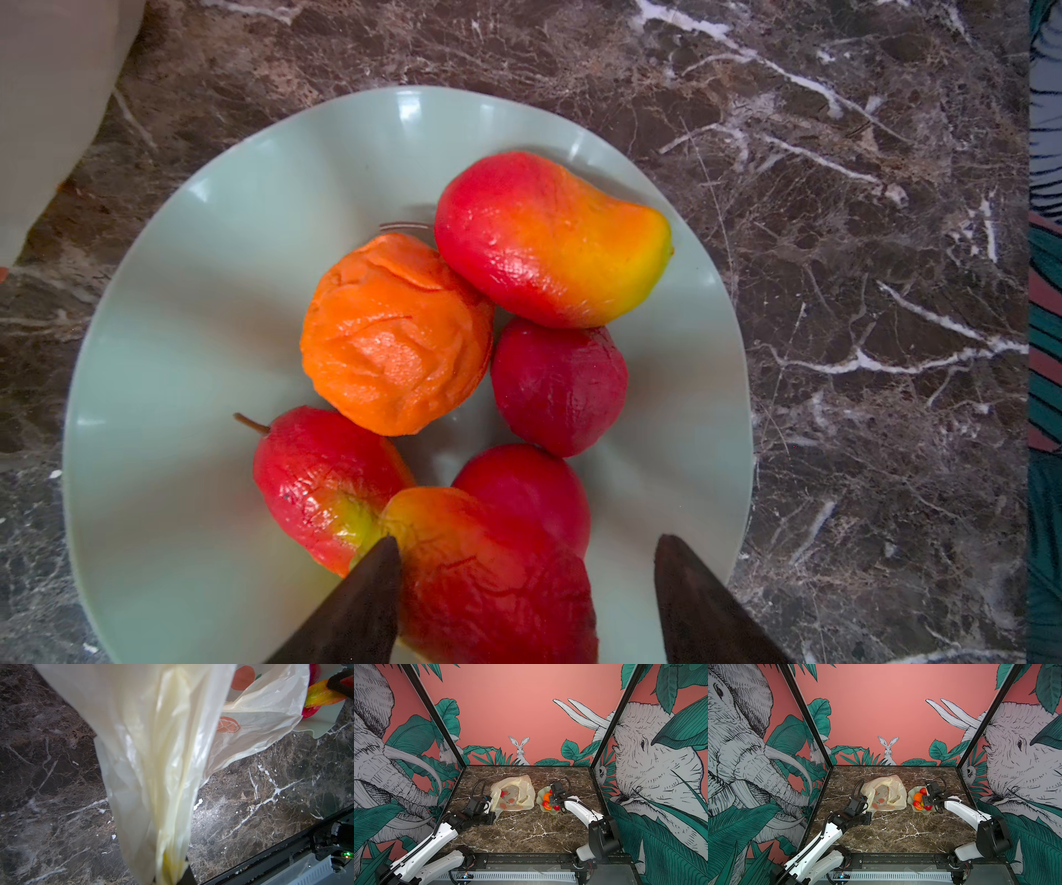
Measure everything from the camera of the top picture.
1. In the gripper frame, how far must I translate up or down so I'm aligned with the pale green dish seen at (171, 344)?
Just 3.1 centimeters up.
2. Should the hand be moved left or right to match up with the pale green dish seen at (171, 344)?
My answer: left.
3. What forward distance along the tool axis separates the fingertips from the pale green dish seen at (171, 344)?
Around 4.8 centimeters forward.
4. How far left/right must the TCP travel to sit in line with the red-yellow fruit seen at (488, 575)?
From here, 0.9 centimeters to the left.
